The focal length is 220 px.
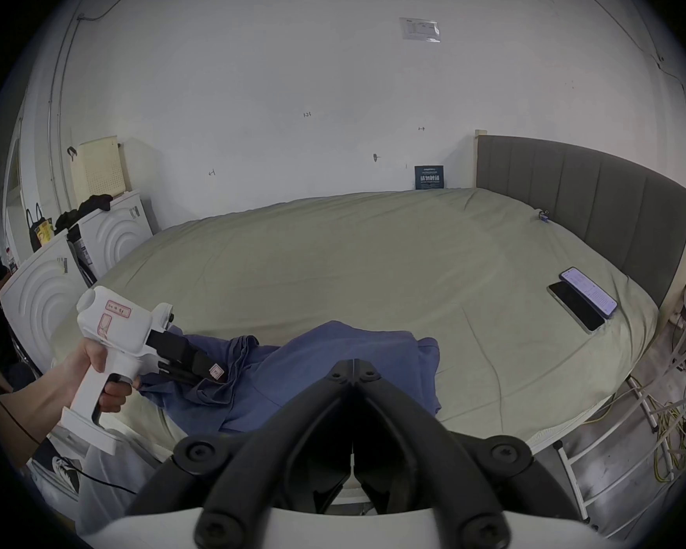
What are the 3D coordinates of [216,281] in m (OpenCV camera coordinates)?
(-0.324, 0.019, 0.512)

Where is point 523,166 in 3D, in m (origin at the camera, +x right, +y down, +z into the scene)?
(0.714, -0.426, 0.616)

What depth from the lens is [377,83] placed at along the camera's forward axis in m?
0.863

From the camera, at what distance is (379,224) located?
67.6 centimetres

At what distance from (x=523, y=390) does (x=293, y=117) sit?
4.433ft

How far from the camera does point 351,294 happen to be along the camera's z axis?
412mm

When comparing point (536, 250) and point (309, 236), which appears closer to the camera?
point (536, 250)

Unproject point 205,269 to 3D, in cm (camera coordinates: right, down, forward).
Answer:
(-40.9, -1.4, 58.0)

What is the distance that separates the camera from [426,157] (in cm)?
107.4

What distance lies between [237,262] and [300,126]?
0.866 meters

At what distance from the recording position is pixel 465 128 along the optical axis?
959mm

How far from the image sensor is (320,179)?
115.9 centimetres

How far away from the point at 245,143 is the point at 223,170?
21.6 centimetres

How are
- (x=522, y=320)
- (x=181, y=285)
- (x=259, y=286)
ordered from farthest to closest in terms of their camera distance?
1. (x=181, y=285)
2. (x=259, y=286)
3. (x=522, y=320)

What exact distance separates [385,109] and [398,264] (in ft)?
3.191

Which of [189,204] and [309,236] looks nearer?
[309,236]

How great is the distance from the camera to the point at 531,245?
1.467ft

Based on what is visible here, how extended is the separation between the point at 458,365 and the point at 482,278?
0.218m

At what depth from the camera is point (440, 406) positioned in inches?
8.43

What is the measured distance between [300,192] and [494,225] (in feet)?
3.293

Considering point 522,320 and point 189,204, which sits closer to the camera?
point 522,320

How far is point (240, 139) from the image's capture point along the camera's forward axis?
40.25 inches

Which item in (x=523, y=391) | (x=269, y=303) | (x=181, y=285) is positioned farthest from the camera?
(x=181, y=285)
